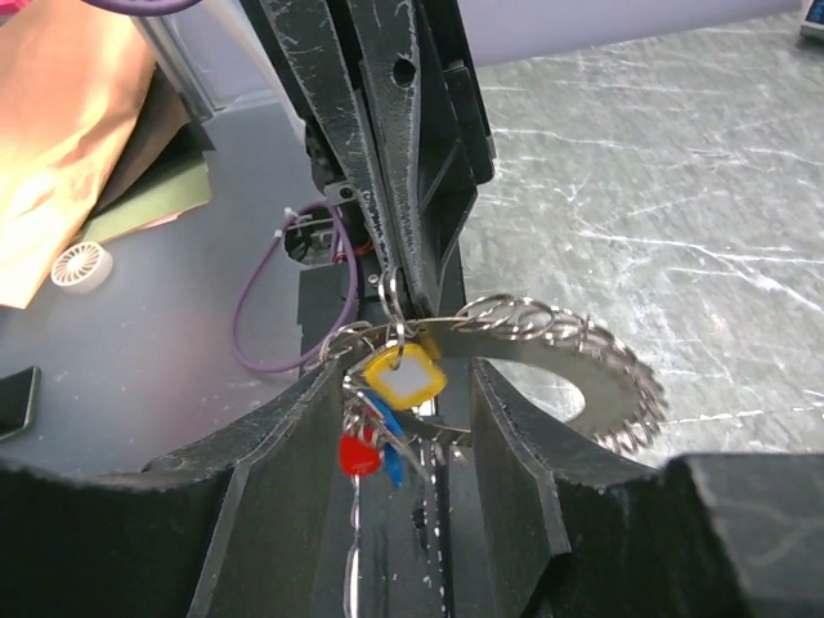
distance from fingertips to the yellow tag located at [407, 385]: 1.8 centimetres.
